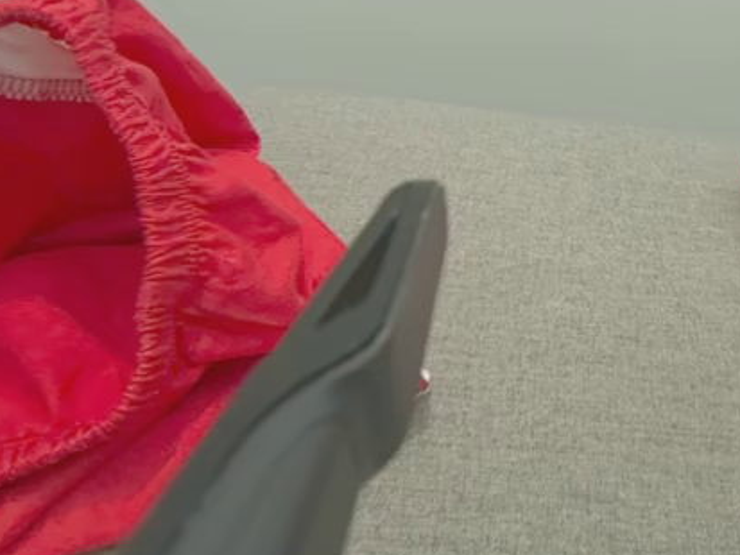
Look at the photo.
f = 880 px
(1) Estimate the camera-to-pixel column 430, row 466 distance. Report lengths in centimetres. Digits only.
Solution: 26.5
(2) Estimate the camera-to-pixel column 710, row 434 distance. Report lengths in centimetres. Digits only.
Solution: 26.6
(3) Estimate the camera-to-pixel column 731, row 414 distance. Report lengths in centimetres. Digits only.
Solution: 27.1
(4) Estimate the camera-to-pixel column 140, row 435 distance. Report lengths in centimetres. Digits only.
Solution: 26.3
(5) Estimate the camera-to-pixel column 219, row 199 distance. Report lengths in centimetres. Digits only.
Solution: 26.1
